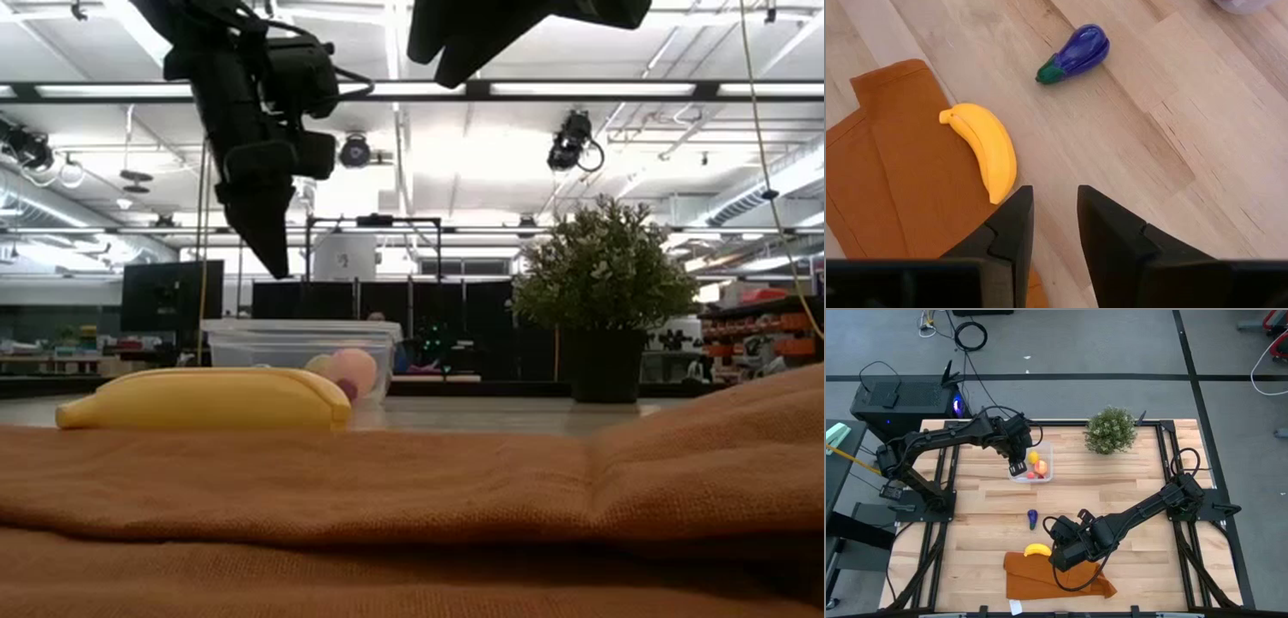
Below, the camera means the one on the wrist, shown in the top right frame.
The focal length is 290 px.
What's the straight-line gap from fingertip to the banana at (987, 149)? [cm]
15.1

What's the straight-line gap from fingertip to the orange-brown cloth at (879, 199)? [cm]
22.6

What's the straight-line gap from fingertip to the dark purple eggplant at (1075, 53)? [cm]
18.6

